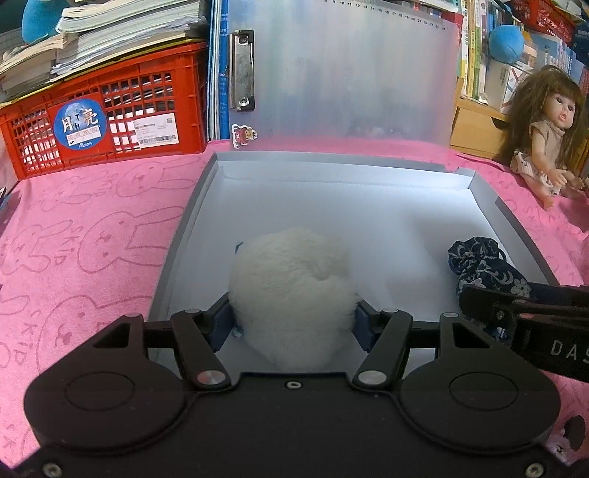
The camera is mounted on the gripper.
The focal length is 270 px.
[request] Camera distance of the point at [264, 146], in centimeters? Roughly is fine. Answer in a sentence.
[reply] Seen from the camera, the point at [264, 146] lies at a depth of 33 cm.
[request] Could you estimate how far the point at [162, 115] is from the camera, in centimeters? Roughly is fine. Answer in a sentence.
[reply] Measured from the camera, the point at [162, 115] is 30 cm away.
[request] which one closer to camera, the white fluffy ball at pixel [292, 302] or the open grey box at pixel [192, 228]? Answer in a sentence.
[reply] Between the white fluffy ball at pixel [292, 302] and the open grey box at pixel [192, 228], the one more in the foreground is the white fluffy ball.
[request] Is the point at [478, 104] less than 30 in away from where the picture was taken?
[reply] Yes.
